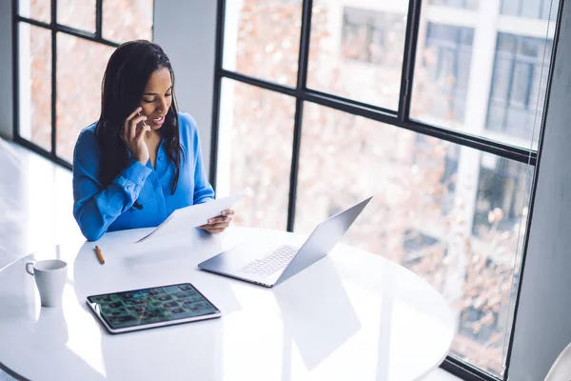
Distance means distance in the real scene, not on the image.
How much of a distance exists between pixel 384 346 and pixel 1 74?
5.19 meters

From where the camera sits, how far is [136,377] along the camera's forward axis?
1380 mm

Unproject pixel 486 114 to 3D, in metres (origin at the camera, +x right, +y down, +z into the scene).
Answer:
(0.71, -0.27, 2.57)

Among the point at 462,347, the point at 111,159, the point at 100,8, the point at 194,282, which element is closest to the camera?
the point at 194,282

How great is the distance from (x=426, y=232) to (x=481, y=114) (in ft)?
1.74

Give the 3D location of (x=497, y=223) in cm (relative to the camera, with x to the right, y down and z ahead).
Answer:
(74, 11, 256)

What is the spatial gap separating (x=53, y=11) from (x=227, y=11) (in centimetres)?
220

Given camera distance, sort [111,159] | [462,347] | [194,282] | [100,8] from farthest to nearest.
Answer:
[100,8]
[462,347]
[111,159]
[194,282]

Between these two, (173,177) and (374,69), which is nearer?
(173,177)

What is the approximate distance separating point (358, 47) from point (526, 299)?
1317mm

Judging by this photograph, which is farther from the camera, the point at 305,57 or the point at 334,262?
the point at 305,57

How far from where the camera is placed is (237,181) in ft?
12.4

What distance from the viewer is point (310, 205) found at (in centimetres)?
336

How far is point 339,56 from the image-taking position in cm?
315

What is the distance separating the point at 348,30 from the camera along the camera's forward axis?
3.09 metres

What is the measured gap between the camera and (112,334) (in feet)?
5.03

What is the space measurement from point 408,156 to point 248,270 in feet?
3.90

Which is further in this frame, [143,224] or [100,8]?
[100,8]

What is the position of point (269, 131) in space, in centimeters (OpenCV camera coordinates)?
(-8, -28, 353)

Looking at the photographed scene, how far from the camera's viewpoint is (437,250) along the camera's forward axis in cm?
282

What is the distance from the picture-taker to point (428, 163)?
9.16ft

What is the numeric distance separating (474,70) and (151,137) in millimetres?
1161

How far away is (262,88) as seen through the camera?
11.3 ft
